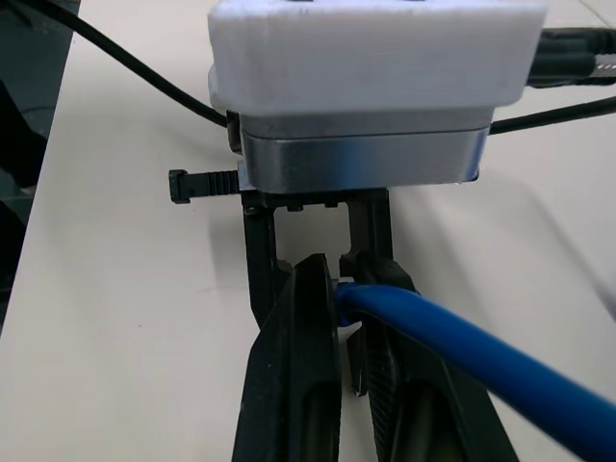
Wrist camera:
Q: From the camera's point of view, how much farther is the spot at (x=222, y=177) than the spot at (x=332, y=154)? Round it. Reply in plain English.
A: With the spot at (x=332, y=154) set to zero depth, the spot at (x=222, y=177) sits at 6cm.
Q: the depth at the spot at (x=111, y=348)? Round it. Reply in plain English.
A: The distance from the camera to the spot at (x=111, y=348) is 14cm.
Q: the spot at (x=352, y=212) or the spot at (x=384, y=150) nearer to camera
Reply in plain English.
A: The spot at (x=352, y=212) and the spot at (x=384, y=150) differ in depth, and the closer of them is the spot at (x=384, y=150).
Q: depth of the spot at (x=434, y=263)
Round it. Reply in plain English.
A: Seen from the camera, the spot at (x=434, y=263) lies at a depth of 17cm.
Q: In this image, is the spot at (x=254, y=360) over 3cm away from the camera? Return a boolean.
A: True
